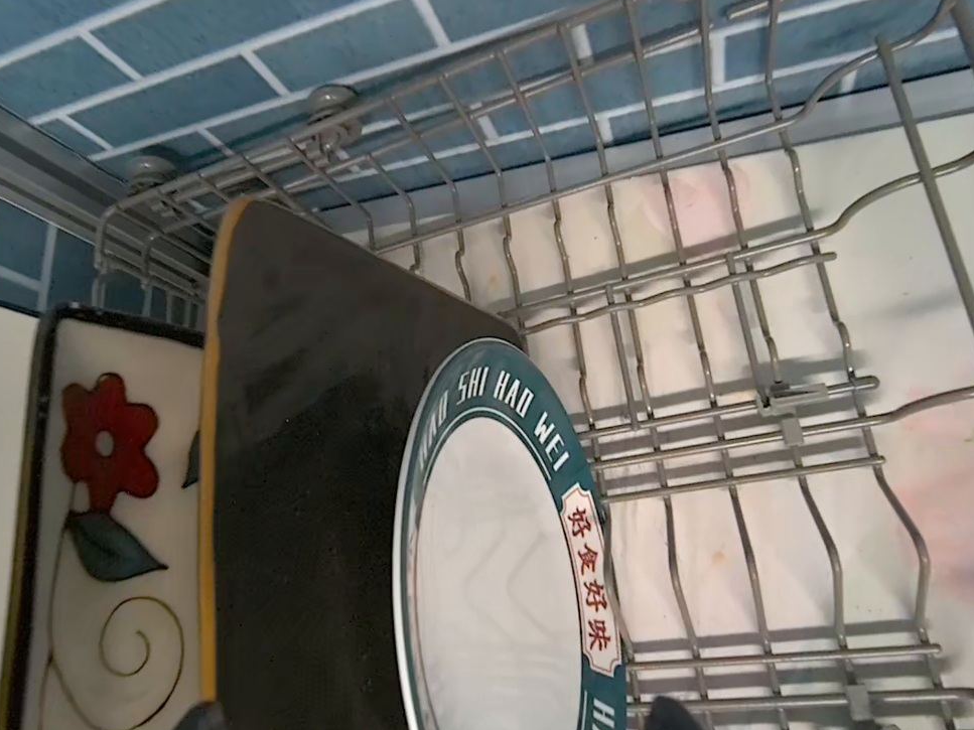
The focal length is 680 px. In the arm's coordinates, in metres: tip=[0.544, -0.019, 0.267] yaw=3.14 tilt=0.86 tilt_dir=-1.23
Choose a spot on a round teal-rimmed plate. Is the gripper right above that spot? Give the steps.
Round teal-rimmed plate: at (504, 577)
Spot straight below the gripper: (632, 609)
Error right in the image: about -0.036 m
Error up in the image: about 0.015 m
Image right, in the arm's axes = (cos(yaw), sin(yaw)) = (cos(3.14), sin(3.14)) = (-1.000, 0.002)
Image up, in the arm's axes = (-sin(yaw), cos(yaw)) = (-0.002, -1.000)
Move = error right * image right + error up * image up = -0.036 * (-1.000, 0.002) + 0.015 * (-0.002, -1.000) = (0.036, -0.015) m
Target = tip + move = (0.544, -0.019) + (0.036, -0.015) = (0.580, -0.034) m
Distance to move = sqrt(0.036^2 + (-0.015)^2) = 0.039 m
Lined up (within 0.02 m)? 0.039 >= 0.02, so no
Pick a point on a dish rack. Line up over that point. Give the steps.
Dish rack: at (470, 166)
Spot straight below the gripper: (632, 609)
Error right in the image: about -0.068 m
Error up in the image: about 0.229 m
Image right, in the arm's axes = (cos(yaw), sin(yaw)) = (cos(3.14), sin(3.14)) = (-1.000, 0.002)
Image up, in the arm's axes = (-sin(yaw), cos(yaw)) = (-0.002, -1.000)
Move = error right * image right + error up * image up = -0.068 * (-1.000, 0.002) + 0.229 * (-0.002, -1.000) = (0.068, -0.229) m
Target = tip + move = (0.544, -0.019) + (0.068, -0.229) = (0.612, -0.248) m
Distance to move = sqrt(0.068^2 + (-0.229)^2) = 0.239 m
Already lined up (within 0.02 m)? 0.239 >= 0.02, so no
